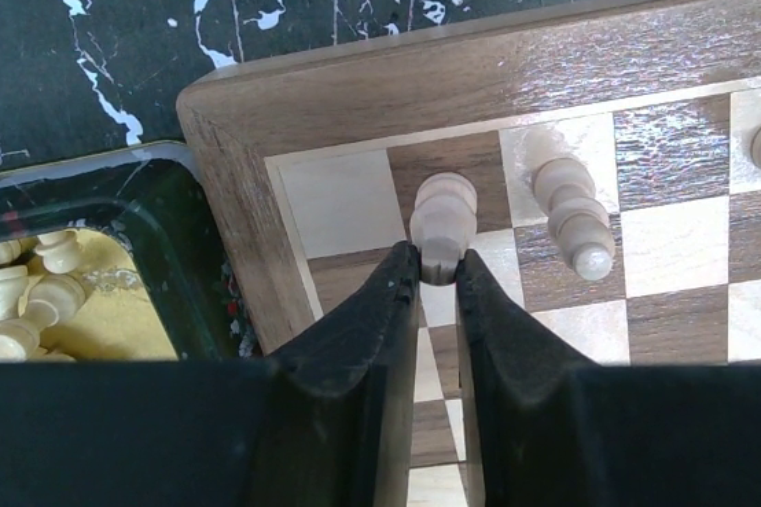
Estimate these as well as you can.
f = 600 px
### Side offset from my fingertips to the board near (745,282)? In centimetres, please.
About 9.2 centimetres to the right.

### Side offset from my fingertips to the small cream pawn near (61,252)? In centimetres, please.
About 11.3 centimetres to the left.

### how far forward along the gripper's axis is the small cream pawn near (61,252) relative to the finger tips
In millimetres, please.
The small cream pawn near (61,252) is 16 millimetres ahead.

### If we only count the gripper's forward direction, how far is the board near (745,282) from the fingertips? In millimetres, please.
Estimated 9 millimetres.

